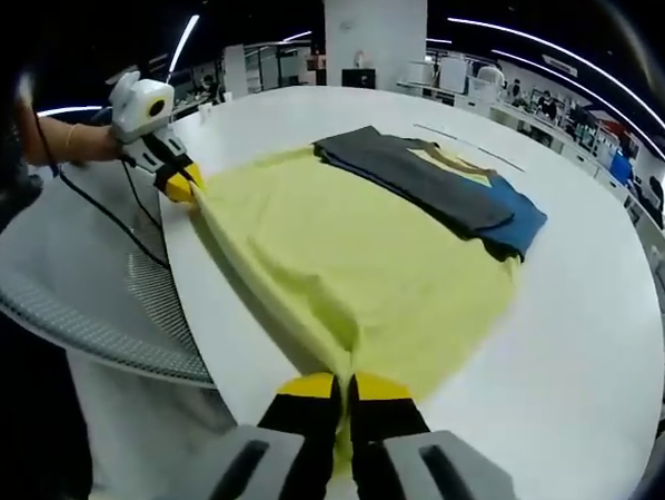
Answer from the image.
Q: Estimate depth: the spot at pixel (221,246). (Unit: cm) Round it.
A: 19 centimetres
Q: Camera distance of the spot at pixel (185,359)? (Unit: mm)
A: 125 millimetres
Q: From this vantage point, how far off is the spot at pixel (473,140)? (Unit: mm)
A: 450 millimetres
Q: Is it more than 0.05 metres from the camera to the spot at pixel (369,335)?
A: Yes
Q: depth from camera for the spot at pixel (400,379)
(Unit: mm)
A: 110 millimetres
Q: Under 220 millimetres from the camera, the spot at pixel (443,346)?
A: Yes
